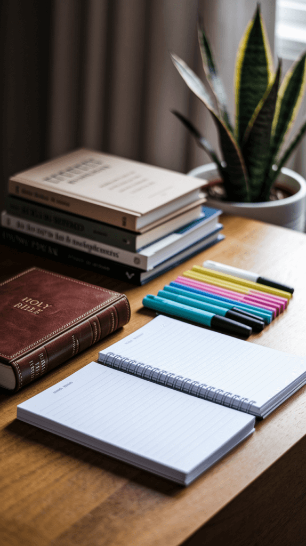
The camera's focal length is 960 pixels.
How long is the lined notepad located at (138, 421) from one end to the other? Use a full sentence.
The object referred to as the lined notepad located at (138, 421) is roughly 188mm long.

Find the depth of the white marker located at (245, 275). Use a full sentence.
Along the camera's viewing axis, the white marker located at (245, 275) is 1031mm out.

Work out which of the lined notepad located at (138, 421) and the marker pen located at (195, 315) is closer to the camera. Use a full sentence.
Measured from the camera, the closer of the lined notepad located at (138, 421) and the marker pen located at (195, 315) is the lined notepad.

